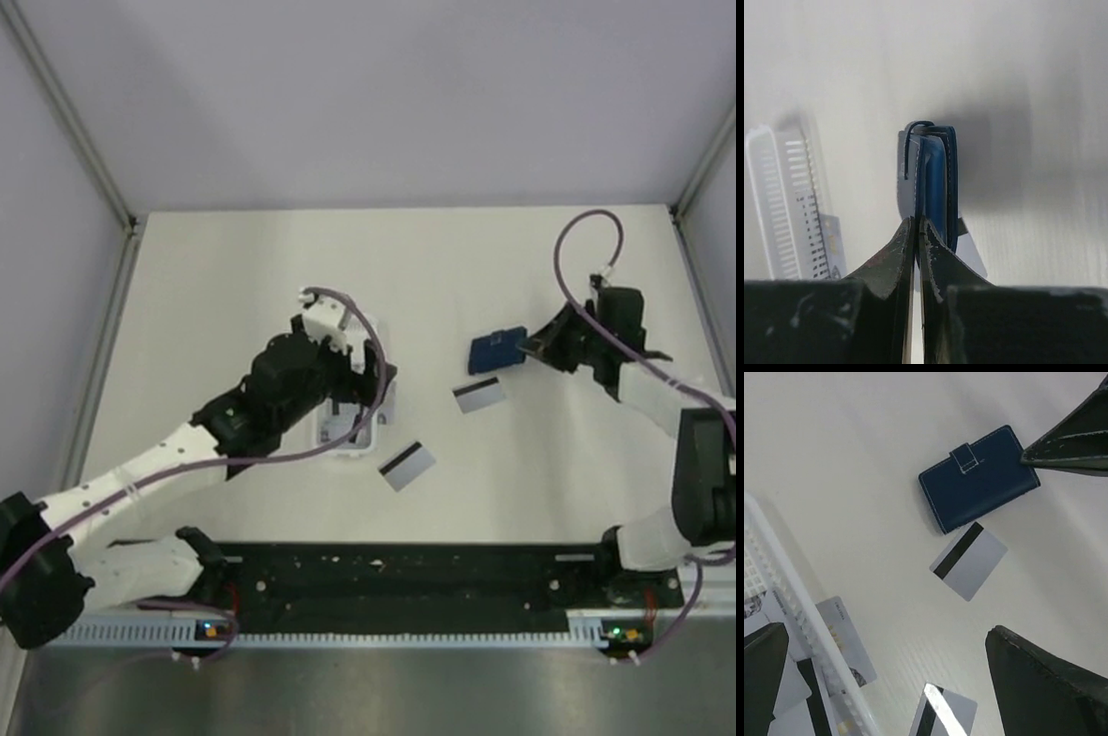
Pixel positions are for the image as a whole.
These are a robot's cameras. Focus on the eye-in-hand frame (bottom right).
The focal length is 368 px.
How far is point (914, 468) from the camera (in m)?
0.41
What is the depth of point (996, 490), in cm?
36.1
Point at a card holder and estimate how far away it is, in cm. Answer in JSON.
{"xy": [980, 475], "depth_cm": 36.8}
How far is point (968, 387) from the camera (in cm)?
47.8
